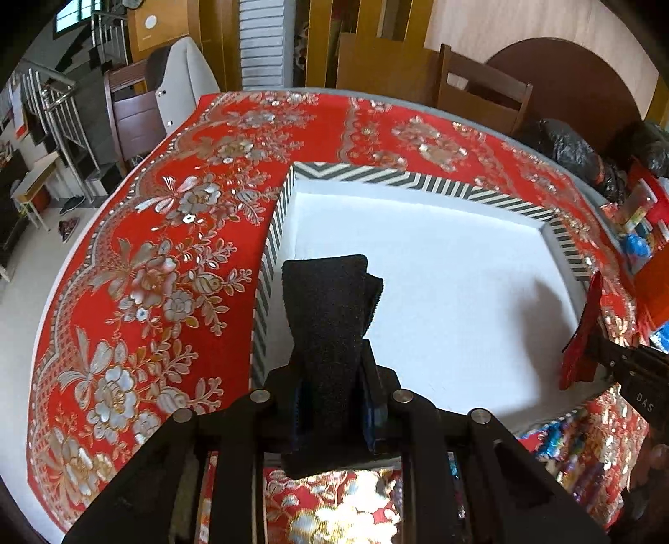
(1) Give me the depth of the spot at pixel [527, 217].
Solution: 24.6 cm or so.
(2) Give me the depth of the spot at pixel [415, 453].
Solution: 5.3 cm or so.
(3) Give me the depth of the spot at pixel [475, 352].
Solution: 16.8 cm or so.
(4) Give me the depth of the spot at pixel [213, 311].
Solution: 17.1 cm or so.
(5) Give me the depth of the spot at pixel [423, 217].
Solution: 23.5 cm or so.
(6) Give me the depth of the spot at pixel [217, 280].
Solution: 18.5 cm or so.
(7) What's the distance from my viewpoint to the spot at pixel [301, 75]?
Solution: Looks like 86.2 cm.
